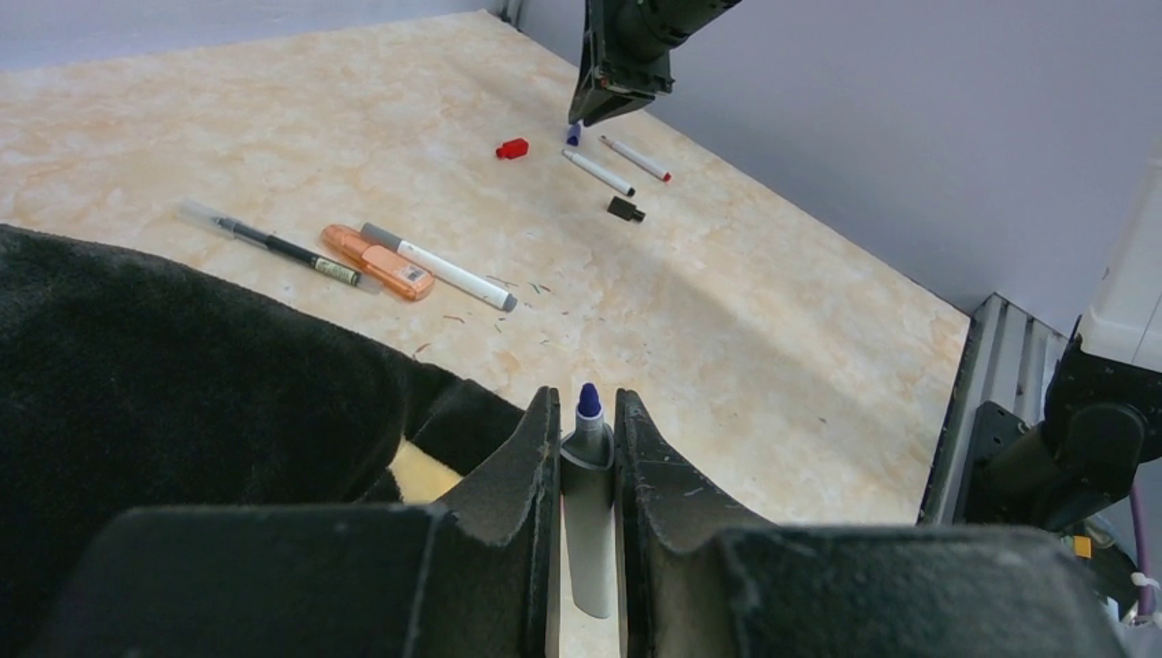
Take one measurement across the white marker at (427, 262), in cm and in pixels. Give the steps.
Physical size ≈ 12.2 cm
Edge pixels: (361, 229), (516, 306)
Size in the image = √((516 − 361)² + (306 − 229)²) = 173 px
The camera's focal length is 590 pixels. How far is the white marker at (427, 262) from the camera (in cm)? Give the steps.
Depth = focal length × physical size / size in the image = 590 × 12.2 / 173 = 41.6 cm
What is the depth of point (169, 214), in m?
0.387
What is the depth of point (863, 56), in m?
0.634
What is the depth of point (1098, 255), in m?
0.598
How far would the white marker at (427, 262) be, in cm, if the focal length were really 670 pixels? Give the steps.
Depth = focal length × physical size / size in the image = 670 × 12.2 / 173 = 47.2 cm
